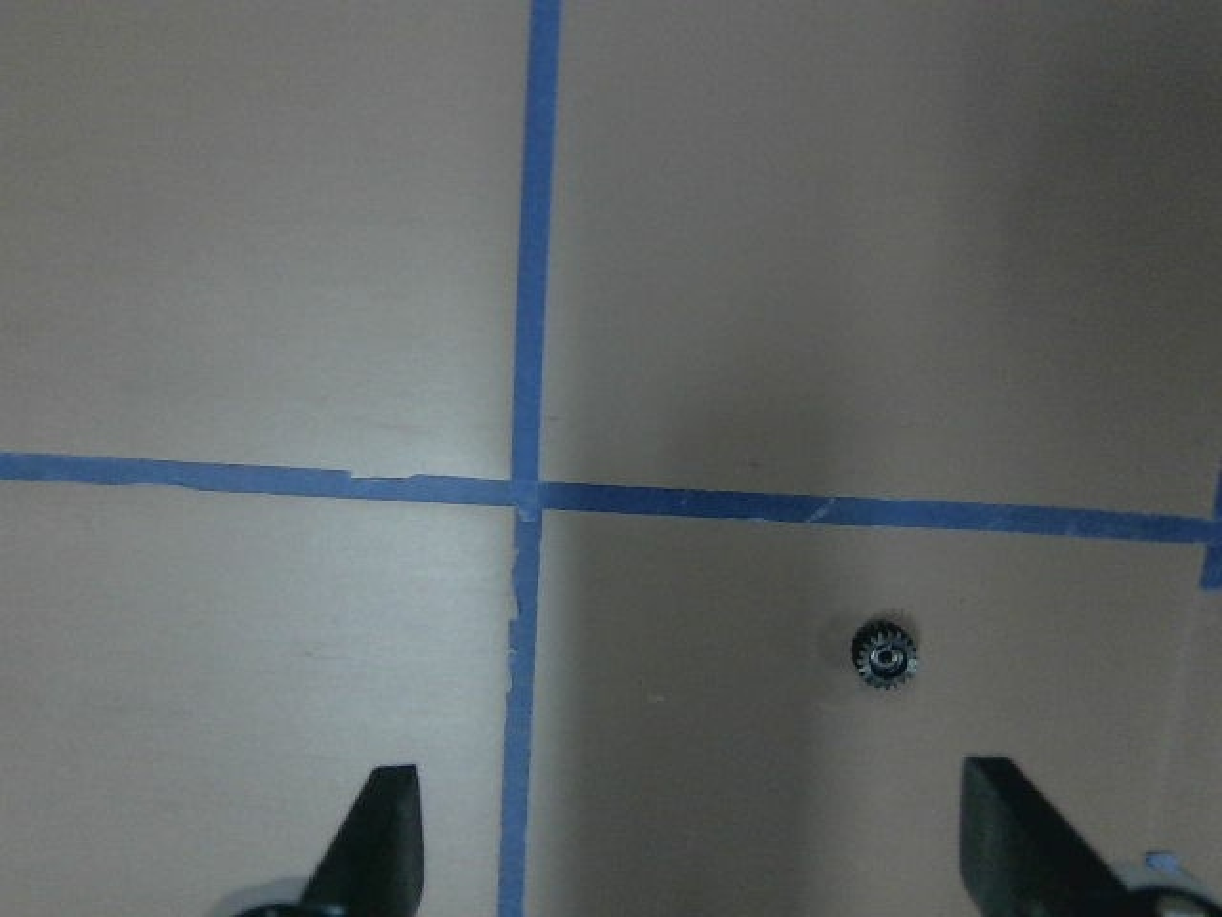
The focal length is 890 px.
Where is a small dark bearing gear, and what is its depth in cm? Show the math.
Position in the image: (884, 650)
Edges: (858, 630), (907, 679)
Apparent span = sqrt((907 - 858)**2 + (679 - 630)**2) = 69 px
Real span ~ 2.3 cm
Distance = focal length * real span / apparent span = 890 * 2.3 / 69 = 29.7 cm
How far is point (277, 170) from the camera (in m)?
0.296
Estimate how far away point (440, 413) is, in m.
0.309
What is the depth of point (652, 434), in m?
0.307
